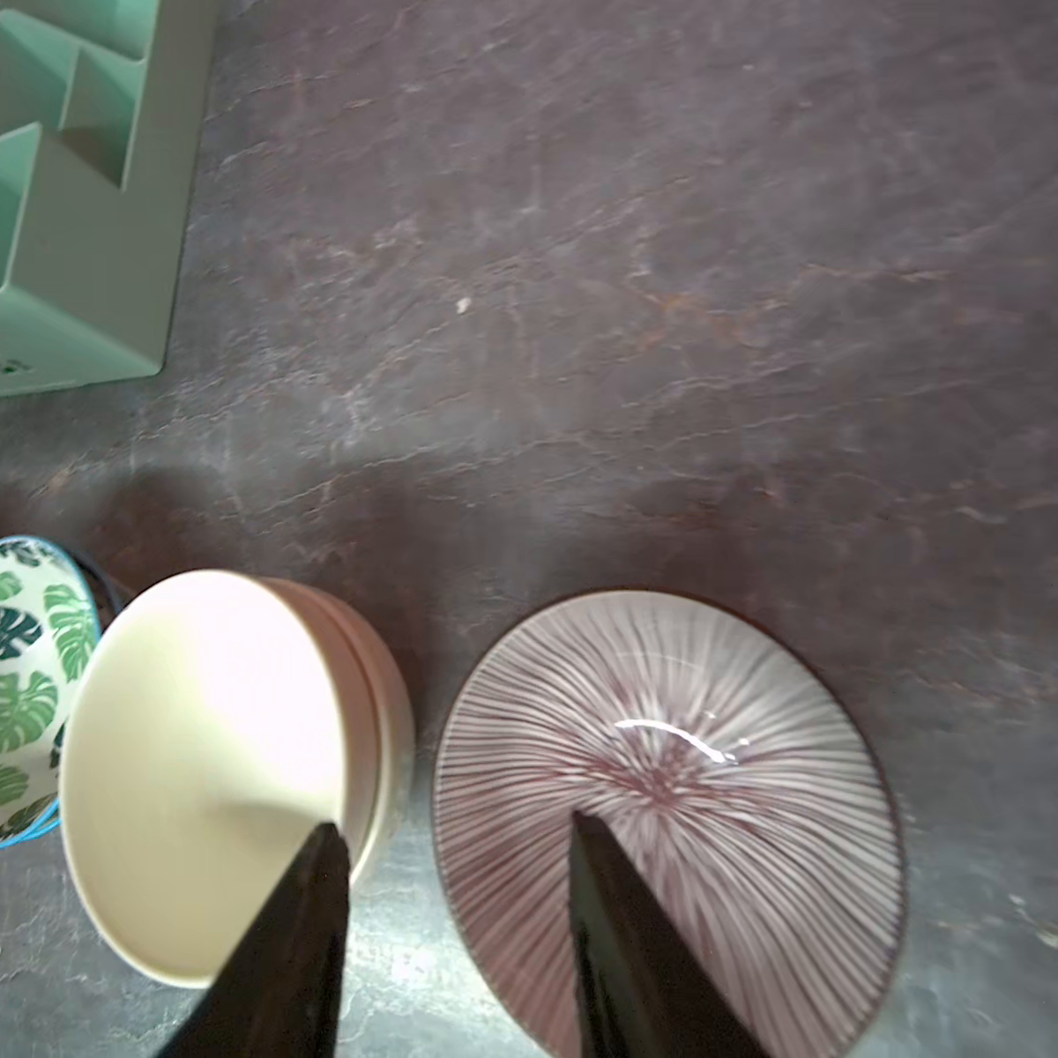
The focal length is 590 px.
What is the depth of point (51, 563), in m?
0.276
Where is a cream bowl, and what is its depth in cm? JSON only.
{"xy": [221, 733], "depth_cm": 23.1}
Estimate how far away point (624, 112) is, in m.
0.269
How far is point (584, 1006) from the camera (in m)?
0.086
